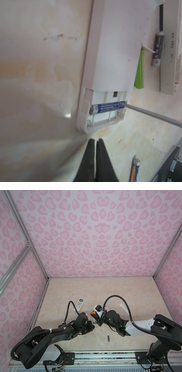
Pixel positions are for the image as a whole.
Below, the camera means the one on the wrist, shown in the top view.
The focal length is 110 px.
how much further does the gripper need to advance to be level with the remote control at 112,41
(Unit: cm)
2.1 cm from the fingertips.
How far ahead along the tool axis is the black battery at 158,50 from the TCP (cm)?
It's 9.3 cm.
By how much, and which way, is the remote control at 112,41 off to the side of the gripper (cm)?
1.3 cm to the right, approximately.
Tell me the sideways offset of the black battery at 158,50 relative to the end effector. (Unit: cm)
8.8 cm to the right or so.
